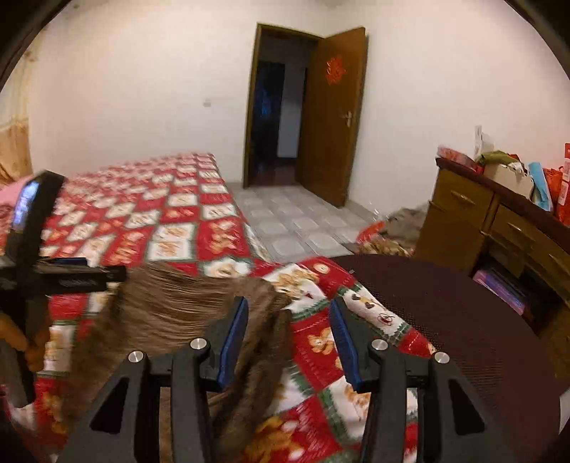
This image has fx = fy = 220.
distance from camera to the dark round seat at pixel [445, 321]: 8 inches
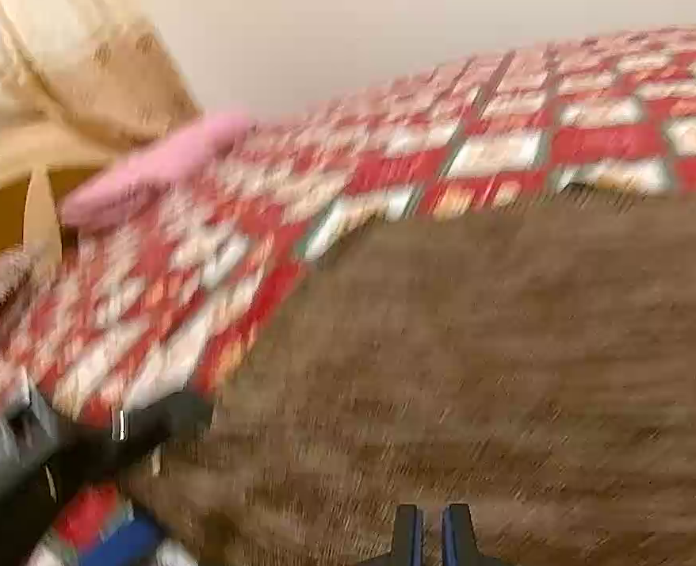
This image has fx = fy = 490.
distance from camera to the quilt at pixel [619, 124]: 15 inches
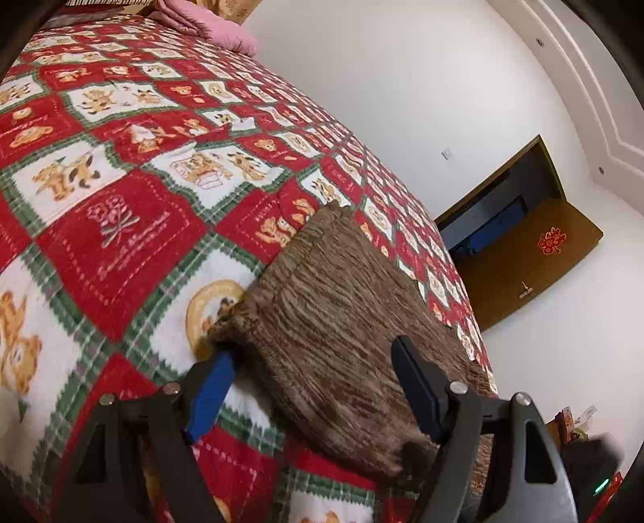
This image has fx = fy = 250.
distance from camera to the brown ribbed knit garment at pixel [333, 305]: 7 inches
